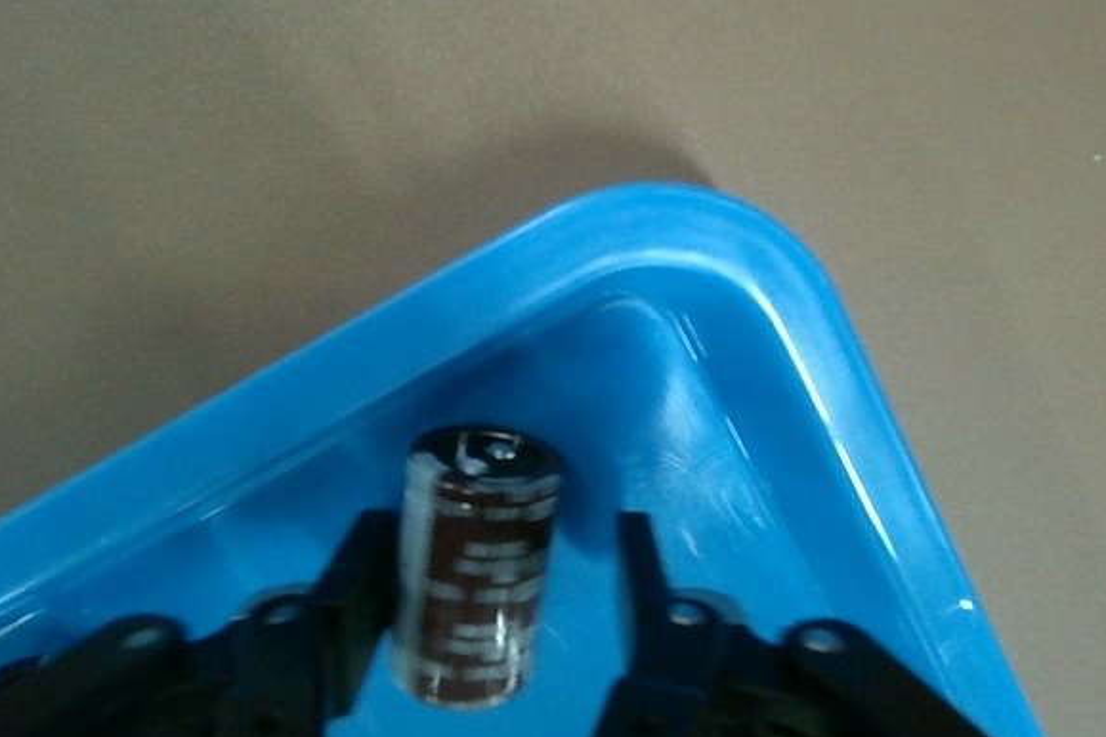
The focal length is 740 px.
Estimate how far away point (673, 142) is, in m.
0.148
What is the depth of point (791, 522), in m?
0.160
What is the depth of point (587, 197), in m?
0.117
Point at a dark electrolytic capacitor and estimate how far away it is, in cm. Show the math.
Position in the image: (482, 487)
Endpoints: (450, 705), (491, 429)
Size in pixels = √((491 - 450)² + (705 - 429)²) = 279 px
True size ≈ 5.1 cm
Depth = focal length × true size / size in pixels = 740 × 5.1 / 279 = 13.5 cm
